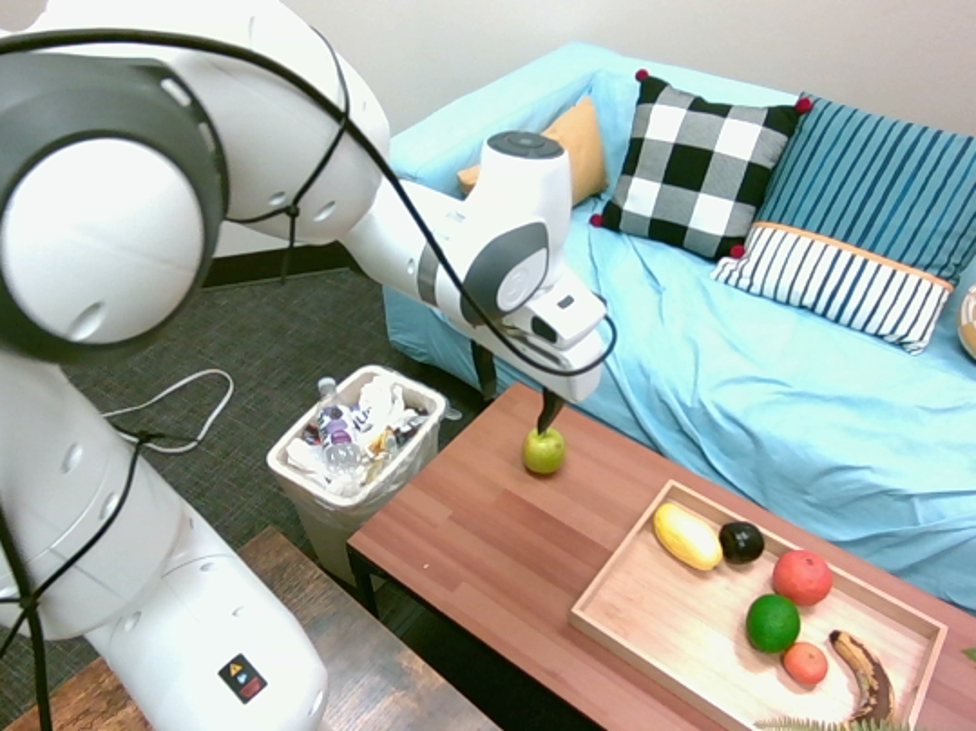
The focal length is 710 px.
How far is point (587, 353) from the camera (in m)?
0.707
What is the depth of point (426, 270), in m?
0.598
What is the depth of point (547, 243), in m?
0.614
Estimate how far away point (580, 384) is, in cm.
72.2
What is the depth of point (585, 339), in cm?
70.5
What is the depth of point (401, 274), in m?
0.619
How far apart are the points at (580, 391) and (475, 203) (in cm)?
23.3
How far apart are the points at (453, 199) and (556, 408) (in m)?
0.292
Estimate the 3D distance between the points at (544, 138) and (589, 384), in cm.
24.5
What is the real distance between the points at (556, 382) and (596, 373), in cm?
4.3
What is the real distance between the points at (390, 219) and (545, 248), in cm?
13.6
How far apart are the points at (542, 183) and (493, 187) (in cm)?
4.3
